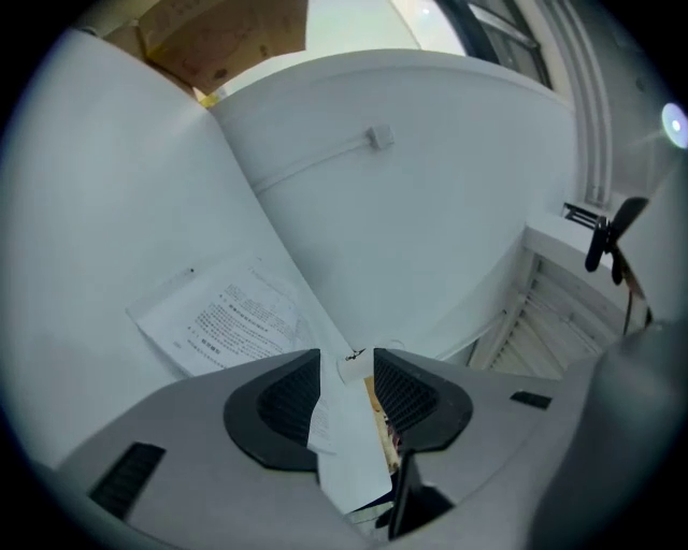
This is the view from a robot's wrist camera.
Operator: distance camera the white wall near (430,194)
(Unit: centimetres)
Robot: 65.7 cm
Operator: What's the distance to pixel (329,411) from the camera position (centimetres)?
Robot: 27.9 cm
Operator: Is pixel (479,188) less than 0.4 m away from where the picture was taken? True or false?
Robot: False
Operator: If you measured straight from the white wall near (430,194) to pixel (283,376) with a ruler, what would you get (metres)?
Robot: 0.831 m
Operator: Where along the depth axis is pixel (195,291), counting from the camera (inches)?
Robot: 5.7 in
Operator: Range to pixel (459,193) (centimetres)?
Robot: 67.8 cm
